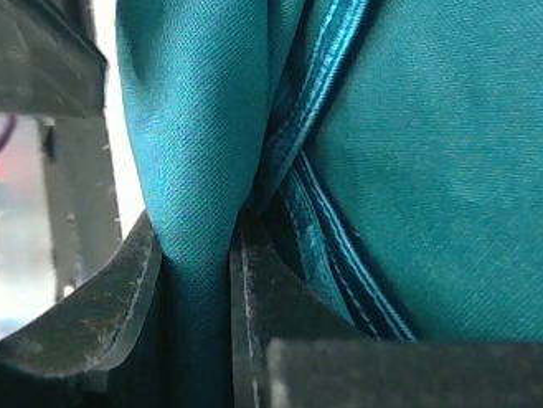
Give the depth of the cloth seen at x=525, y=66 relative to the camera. approximately 8.2 centimeters
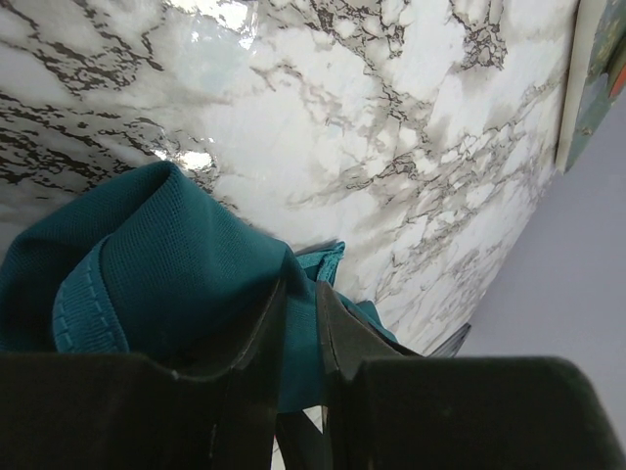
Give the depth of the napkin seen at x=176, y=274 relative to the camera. approximately 9.1 centimeters
